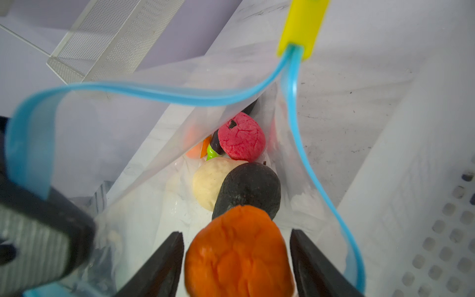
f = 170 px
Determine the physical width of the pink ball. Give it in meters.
Approximately 0.059m.

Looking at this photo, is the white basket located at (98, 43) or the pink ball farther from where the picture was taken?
The white basket.

